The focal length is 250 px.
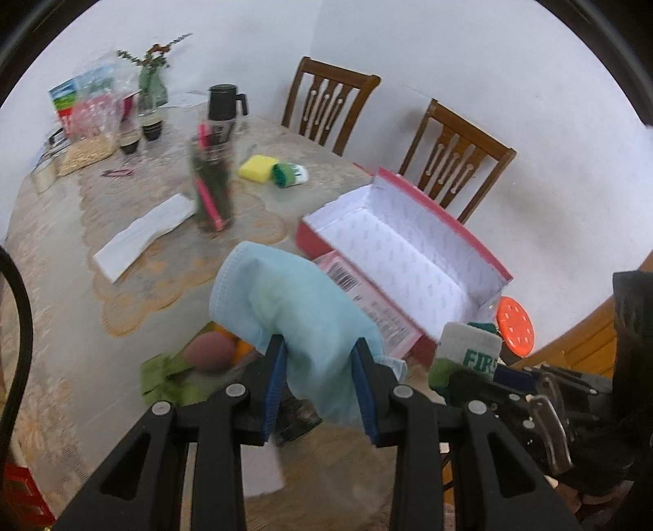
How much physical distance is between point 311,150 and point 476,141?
0.695m

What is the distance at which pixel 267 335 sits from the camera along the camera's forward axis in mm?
125

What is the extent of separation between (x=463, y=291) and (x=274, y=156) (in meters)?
0.463

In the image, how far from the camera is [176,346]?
0.237 meters

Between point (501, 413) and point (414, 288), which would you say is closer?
point (501, 413)

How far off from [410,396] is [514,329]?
41.69 inches

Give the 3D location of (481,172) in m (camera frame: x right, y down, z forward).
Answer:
(0.677, -0.432, 0.790)

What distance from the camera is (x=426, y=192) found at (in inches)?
38.24

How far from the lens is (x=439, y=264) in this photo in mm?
379

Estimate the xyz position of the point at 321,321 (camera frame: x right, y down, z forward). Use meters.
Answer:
(0.003, 0.019, 0.114)

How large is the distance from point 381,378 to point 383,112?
129.0cm

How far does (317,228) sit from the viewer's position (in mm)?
370

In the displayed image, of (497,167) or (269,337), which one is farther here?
(497,167)

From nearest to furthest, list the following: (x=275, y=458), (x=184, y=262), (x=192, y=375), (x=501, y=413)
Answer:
(x=501, y=413) → (x=275, y=458) → (x=192, y=375) → (x=184, y=262)

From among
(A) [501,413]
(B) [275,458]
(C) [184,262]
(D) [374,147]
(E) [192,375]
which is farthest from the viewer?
(D) [374,147]

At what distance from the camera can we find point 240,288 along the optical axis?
0.412 feet

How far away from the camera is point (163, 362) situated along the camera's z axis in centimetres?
20.3

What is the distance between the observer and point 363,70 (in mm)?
918

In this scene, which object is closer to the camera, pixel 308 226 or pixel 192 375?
pixel 192 375

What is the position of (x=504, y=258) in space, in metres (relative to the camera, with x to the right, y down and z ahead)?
(0.914, -0.099, 0.957)

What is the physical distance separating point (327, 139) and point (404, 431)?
1.174 meters

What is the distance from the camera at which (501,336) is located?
2.502 ft

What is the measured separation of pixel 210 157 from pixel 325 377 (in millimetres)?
268
